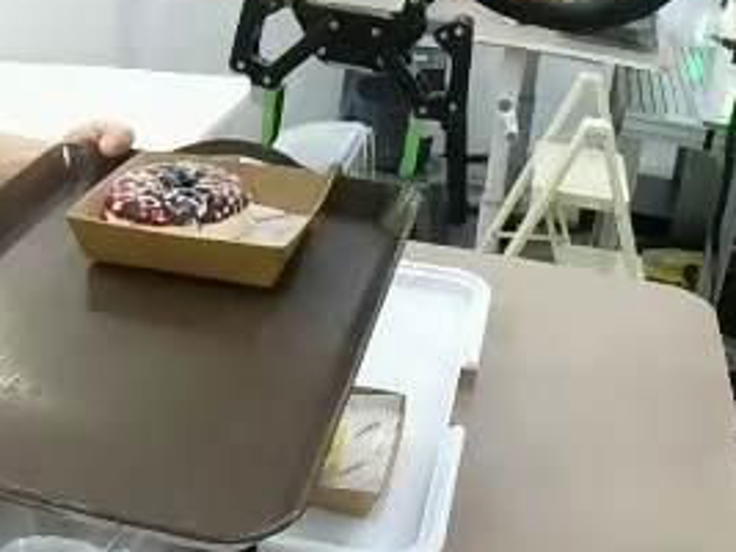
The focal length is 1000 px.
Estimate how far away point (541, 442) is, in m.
0.84
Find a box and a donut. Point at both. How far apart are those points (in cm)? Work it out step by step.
Box: pixel (290, 191), depth: about 65.8 cm
Donut: pixel (164, 194), depth: about 61.8 cm
Difference across the image: about 7.9 cm
Depth difference = 65.8 - 61.8 = 4.0 cm
Distance = sqrt(difference across the image^2 + depth difference^2) = sqrt(7.9^2 + 4.0^2) = 8.9 cm
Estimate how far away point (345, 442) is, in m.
0.80
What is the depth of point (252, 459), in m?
0.47
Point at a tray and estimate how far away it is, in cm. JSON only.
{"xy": [28, 373], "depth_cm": 50.9}
